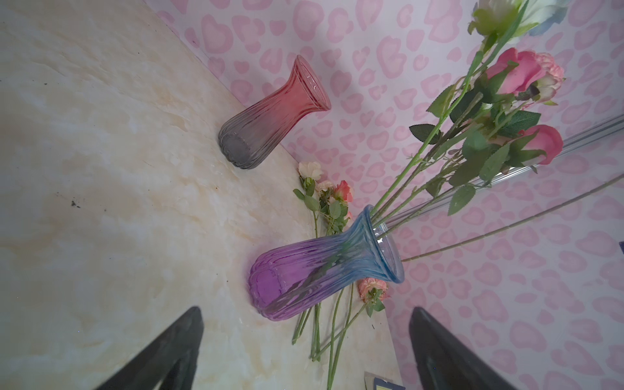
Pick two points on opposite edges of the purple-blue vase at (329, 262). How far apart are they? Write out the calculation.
Real span ≈ 23.1 cm
Opposite edges: (249, 291), (393, 240)
Span in the image = √((393 - 249)² + (291 - 240)²) = 153 px
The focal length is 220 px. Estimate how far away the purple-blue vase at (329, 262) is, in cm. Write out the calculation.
Depth = focal length · real span / span in the image = 220 · 23.1 / 153 = 33.2 cm
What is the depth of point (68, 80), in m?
0.265
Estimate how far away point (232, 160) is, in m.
0.444
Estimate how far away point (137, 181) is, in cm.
28.3
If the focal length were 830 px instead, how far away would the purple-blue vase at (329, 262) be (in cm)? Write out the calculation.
Depth = focal length · real span / span in the image = 830 · 23.1 / 153 = 125.3 cm
